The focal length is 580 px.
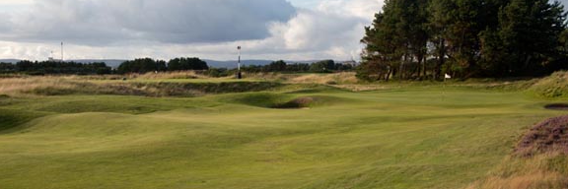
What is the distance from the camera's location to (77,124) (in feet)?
83.0

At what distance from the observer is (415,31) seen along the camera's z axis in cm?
7444

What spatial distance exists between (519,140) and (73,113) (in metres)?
23.3

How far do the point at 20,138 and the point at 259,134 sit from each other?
9.27m

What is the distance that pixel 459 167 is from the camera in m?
12.1

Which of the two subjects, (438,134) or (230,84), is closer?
(438,134)

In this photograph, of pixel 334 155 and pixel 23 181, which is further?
pixel 334 155

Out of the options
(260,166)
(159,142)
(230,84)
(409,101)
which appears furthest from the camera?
(230,84)

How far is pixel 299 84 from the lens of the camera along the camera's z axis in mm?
64040

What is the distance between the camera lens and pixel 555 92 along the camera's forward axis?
4644 centimetres

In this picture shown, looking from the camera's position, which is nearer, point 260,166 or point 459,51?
point 260,166

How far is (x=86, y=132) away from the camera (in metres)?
23.5

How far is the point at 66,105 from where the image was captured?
1374 inches

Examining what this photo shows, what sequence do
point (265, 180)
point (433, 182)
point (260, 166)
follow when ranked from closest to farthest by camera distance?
point (433, 182), point (265, 180), point (260, 166)

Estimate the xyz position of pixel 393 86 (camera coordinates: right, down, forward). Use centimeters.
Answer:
(1281, -98, 6837)

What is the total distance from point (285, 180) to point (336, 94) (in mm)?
37147

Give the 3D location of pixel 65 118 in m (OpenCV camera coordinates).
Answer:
(-10.18, 1.13, 27.05)

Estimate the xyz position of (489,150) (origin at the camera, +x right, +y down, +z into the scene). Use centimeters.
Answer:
(493, 134, 1410)

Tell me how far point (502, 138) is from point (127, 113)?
22.6 meters

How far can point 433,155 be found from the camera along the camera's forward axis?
14.5 m

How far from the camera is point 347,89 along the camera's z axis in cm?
6370

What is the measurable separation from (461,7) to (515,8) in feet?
18.2

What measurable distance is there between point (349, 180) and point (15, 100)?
103ft
